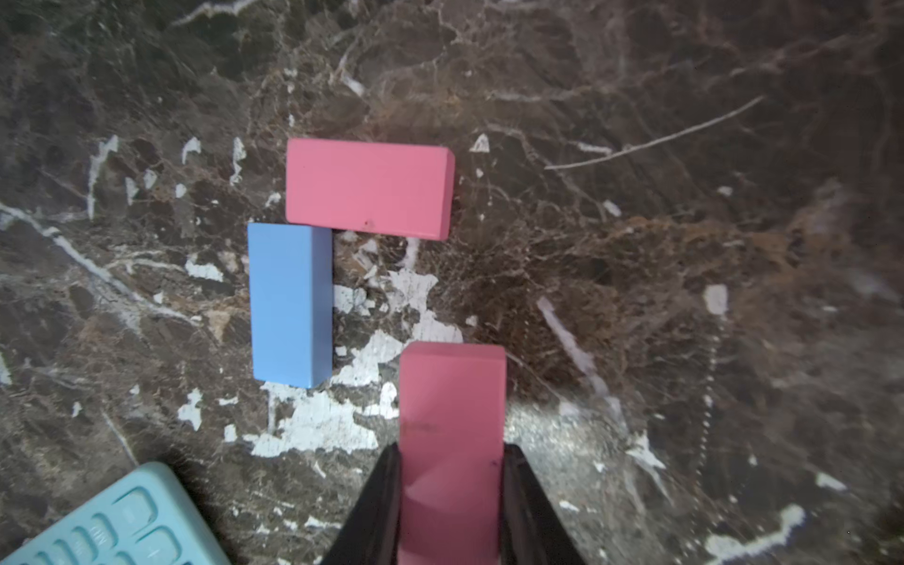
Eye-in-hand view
The distance from the camera to the small pink rectangular block at [362, 187] is 11.1 centimeters.
Side to side, the width of the blue block at [290, 252] is about 3.1 centimeters.
The longest visible dimension of the blue block at [290, 252] is 5.9 centimeters.
